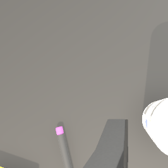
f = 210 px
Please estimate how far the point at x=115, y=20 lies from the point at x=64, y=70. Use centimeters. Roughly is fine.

~11 cm

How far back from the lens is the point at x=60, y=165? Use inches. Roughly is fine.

~12 in

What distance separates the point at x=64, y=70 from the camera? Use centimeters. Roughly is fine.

~33 cm

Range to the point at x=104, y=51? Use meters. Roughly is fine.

~0.32 m

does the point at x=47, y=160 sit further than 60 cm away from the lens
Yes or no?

no

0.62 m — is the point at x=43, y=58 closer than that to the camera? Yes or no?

yes

